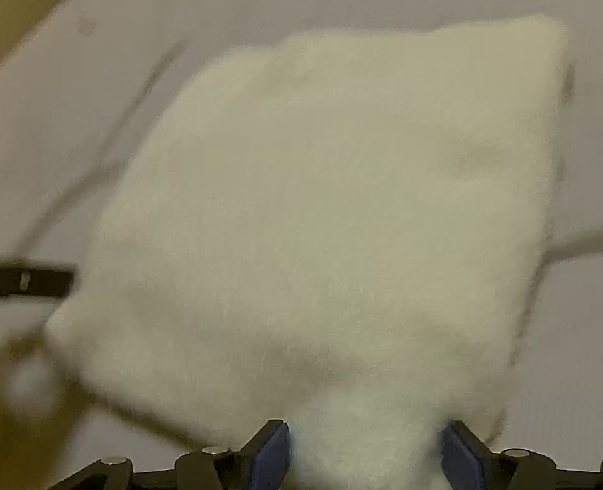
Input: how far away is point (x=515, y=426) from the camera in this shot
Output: 17.1 centimetres.
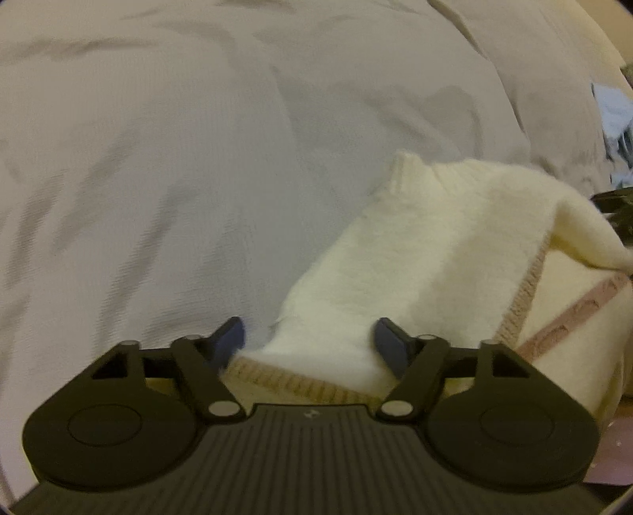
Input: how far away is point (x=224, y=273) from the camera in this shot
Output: 16.4 centimetres.
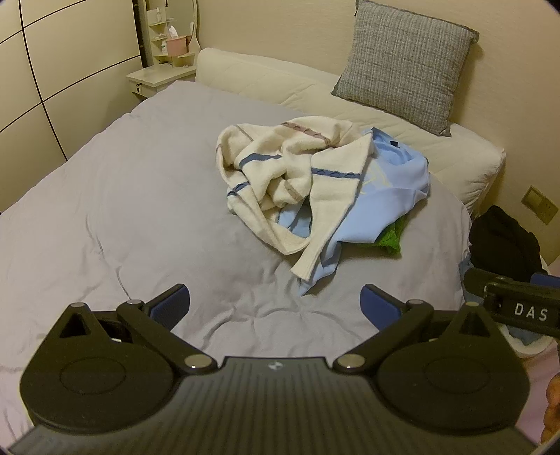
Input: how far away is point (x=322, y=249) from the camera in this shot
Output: 53.1 centimetres.
